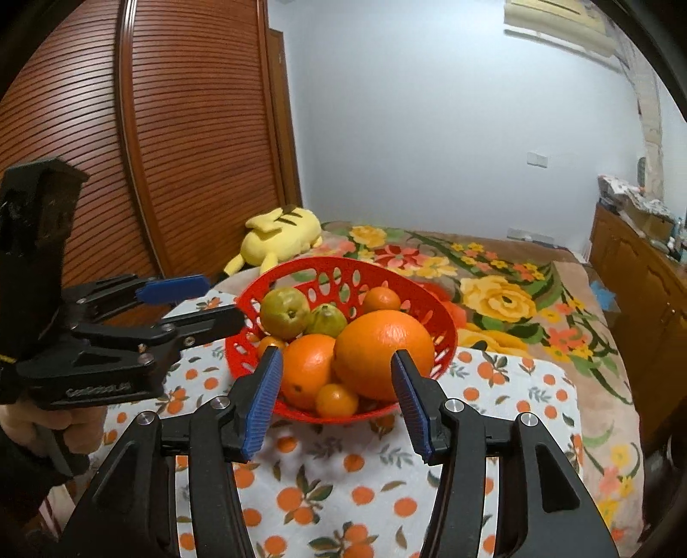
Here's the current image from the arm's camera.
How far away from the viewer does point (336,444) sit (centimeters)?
23.6 cm
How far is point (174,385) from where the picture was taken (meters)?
0.302 m
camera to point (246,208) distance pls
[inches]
42.0 in
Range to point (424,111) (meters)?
1.520 m
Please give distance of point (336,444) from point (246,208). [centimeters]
103.9 cm
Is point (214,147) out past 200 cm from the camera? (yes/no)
no
